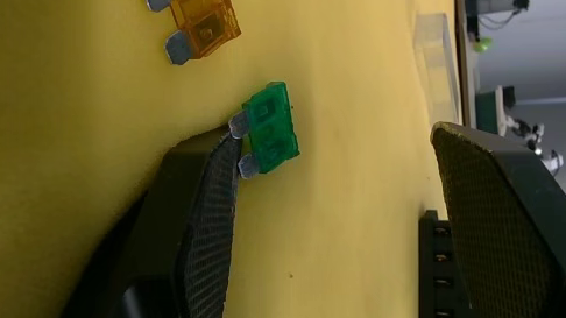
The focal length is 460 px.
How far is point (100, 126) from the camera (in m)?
0.073
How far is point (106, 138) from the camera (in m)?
0.072
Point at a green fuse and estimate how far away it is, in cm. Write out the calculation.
Pixel: (263, 118)
Endpoints: (255, 95), (272, 168)
Apparent size = sqrt((272 - 255)**2 + (168 - 95)**2) = 75 px
True size ~ 1.7 cm
Distance = focal length * true size / apparent size = 460 * 1.7 / 75 = 10.4 cm
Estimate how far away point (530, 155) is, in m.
0.073
